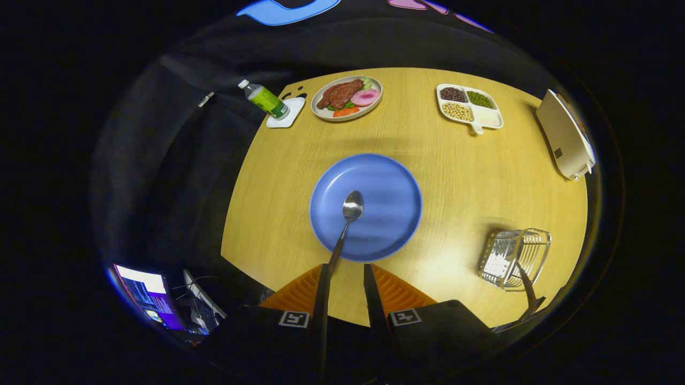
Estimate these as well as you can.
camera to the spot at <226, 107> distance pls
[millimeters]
Looks like 637 mm.
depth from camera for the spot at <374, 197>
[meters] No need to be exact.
Around 0.32 m.
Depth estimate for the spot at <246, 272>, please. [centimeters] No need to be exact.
41 cm, roughly.
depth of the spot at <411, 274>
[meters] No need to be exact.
0.27 m or so.
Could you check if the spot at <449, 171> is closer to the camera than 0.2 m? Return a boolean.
False
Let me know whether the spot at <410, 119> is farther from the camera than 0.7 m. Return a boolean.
False
